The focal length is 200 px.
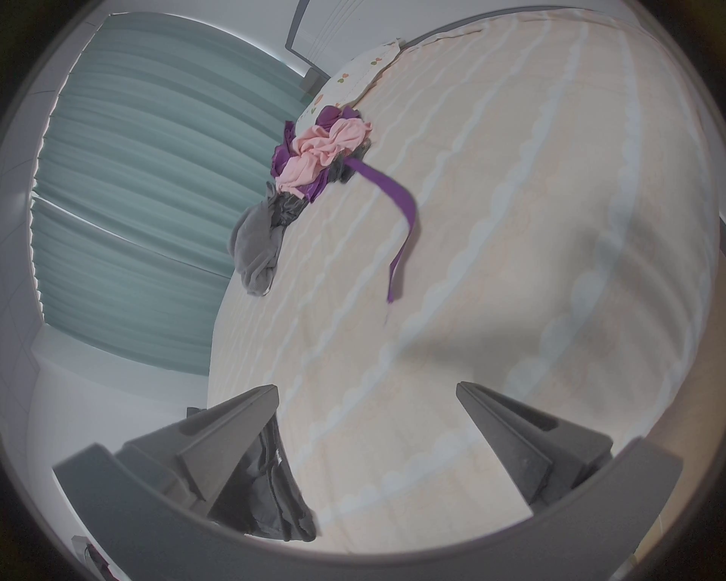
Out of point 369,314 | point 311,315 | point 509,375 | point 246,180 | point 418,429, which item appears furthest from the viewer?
point 246,180

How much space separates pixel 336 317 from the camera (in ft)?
0.687

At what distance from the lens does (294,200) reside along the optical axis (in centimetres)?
43.3

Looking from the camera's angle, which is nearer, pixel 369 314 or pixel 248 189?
pixel 369 314

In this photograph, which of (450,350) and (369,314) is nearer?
(450,350)

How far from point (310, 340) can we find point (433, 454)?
0.595ft

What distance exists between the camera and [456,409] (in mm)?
98

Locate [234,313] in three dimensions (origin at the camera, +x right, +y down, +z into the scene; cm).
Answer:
(-52.6, 9.2, 71.3)

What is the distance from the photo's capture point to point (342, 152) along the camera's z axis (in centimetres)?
29.5

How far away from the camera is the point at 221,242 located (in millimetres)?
1381

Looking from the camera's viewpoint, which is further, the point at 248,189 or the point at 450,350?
the point at 248,189

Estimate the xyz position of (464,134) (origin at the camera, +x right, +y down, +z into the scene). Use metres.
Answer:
(0.102, -0.157, 0.150)

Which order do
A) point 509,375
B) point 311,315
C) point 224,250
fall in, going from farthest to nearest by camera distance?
point 224,250 > point 311,315 > point 509,375

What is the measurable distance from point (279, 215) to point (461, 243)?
0.470 metres

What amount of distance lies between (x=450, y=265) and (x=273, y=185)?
0.512m

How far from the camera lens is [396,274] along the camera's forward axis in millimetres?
167

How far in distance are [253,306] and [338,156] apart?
424 millimetres

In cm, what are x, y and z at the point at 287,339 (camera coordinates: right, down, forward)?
(-11.3, 7.4, 28.1)

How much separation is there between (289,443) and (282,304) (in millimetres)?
222

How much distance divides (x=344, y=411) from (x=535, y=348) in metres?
0.155

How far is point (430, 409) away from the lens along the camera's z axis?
0.358ft

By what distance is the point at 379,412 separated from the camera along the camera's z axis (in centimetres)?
13.5

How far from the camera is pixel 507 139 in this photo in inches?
4.53
